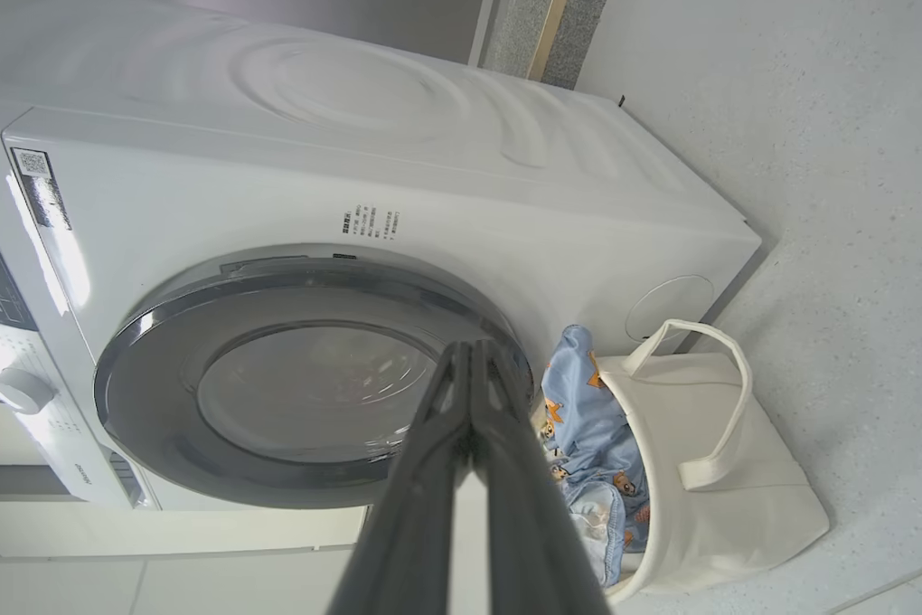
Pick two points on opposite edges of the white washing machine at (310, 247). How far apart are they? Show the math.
Real size ≈ 67.0 cm
Opposite edges: (260, 504), (352, 41)
Size in pixels = √((352 - 260)² + (504 - 41)²) = 472 px
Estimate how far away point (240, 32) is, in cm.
56.0
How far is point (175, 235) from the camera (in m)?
0.377
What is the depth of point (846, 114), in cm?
44.7
